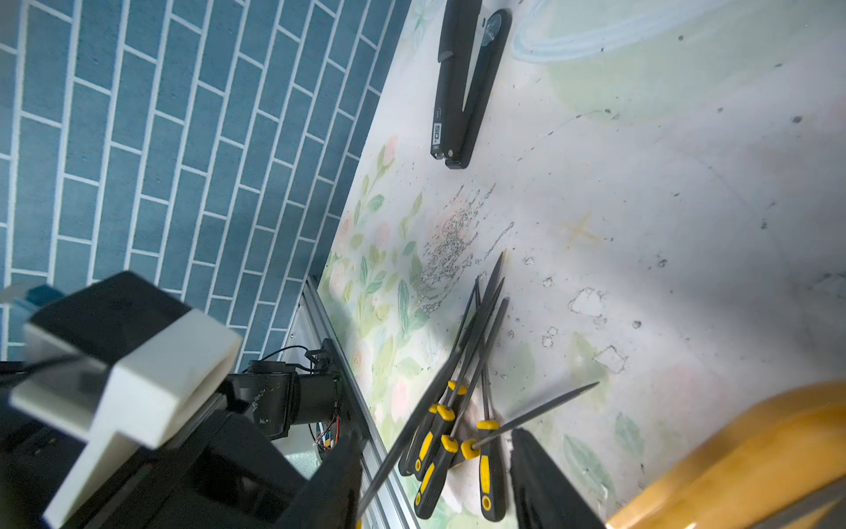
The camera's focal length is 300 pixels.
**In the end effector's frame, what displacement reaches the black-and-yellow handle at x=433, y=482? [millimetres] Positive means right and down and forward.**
(+5, +155, +79)

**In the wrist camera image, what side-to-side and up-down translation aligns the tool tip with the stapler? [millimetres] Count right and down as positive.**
(+44, -152)

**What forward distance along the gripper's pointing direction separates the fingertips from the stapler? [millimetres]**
290

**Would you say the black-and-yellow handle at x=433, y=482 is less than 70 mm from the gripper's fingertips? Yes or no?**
No

